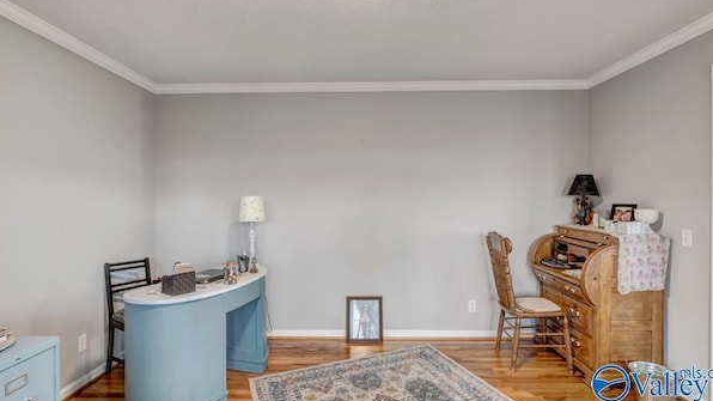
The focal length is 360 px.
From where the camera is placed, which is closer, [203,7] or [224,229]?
[203,7]

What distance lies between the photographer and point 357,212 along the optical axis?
141 inches

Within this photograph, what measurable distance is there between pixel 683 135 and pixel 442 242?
1.96 meters

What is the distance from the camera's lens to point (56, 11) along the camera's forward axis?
7.08 ft

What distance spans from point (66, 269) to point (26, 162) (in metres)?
0.79

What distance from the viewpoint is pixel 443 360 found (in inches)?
120

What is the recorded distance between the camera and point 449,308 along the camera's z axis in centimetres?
357

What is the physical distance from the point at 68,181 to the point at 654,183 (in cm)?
428

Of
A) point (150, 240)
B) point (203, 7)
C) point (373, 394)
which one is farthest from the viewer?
point (150, 240)

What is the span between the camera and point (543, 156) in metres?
3.53

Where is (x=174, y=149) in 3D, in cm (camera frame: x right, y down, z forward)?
(-181, -51, 356)

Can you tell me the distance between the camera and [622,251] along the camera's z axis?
8.42 feet

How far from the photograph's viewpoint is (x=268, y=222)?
140 inches

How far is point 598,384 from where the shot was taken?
2574 mm

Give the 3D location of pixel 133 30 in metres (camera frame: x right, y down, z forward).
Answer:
(-1.50, -1.14, 2.41)

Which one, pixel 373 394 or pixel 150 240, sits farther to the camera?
pixel 150 240

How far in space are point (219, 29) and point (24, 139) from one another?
138cm

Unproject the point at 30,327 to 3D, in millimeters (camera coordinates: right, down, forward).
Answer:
(-2060, 802, 2258)

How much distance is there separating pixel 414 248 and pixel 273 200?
4.85 feet

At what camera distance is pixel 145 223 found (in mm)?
3410

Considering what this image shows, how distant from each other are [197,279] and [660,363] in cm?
338

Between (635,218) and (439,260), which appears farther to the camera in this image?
(439,260)

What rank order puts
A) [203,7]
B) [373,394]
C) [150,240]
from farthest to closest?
[150,240], [373,394], [203,7]
